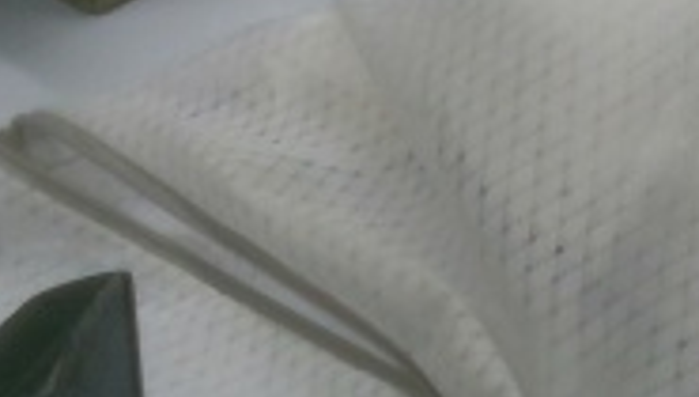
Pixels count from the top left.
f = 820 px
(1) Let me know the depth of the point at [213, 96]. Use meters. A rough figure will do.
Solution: About 0.30m
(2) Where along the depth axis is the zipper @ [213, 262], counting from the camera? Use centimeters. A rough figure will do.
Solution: About 25cm
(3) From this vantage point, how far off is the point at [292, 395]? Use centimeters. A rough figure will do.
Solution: About 21cm
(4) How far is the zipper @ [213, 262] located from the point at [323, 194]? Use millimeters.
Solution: About 42mm
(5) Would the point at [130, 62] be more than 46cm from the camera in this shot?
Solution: No
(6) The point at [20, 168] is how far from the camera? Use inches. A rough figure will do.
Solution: About 11in
